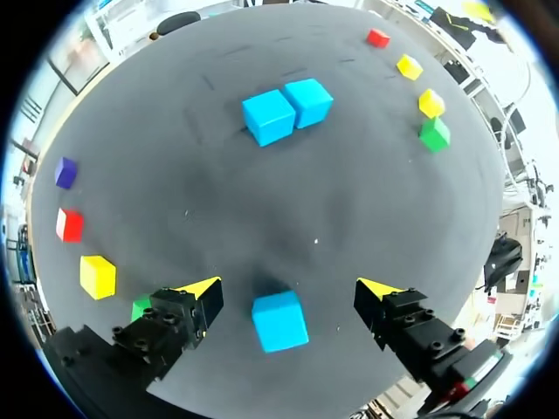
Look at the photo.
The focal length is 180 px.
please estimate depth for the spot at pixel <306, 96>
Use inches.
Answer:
4.8
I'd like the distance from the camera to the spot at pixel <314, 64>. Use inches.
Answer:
6.6
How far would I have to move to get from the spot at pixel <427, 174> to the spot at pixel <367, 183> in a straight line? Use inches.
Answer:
3.6
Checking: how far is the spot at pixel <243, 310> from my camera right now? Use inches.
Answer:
4.8
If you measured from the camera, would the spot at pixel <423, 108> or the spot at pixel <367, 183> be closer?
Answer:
spot at pixel <367, 183>
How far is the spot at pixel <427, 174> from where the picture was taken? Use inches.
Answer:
6.4
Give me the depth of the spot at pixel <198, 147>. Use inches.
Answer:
5.3
